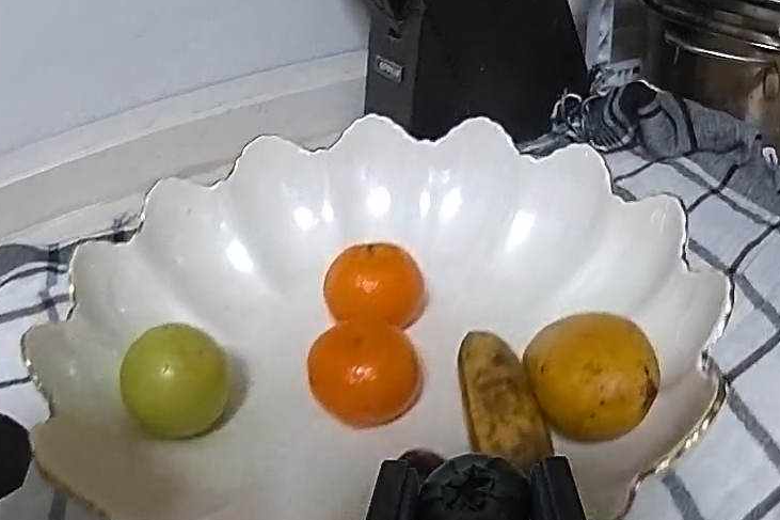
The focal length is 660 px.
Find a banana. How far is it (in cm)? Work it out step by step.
Location: (499, 414)
Edge pixels: (464, 415), (532, 388)
Apparent size = √((532 - 464)² + (415 - 388)²) = 73 px
Actual size ≈ 2.8 cm
Depth = focal length × actual size / apparent size = 660 × 2.8 / 73 = 25.3 cm
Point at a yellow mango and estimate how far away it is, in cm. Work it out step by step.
Location: (592, 374)
Edge pixels: (536, 399), (656, 354)
Apparent size = √((656 - 536)² + (399 - 354)²) = 128 px
Actual size ≈ 4.7 cm
Depth = focal length × actual size / apparent size = 660 × 4.7 / 128 = 24.2 cm
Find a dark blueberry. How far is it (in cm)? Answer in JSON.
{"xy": [473, 505], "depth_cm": 11.5}
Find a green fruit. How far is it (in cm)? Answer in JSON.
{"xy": [174, 379], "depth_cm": 24.3}
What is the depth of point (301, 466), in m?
0.258
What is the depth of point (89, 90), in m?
0.420
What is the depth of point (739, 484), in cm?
25.0
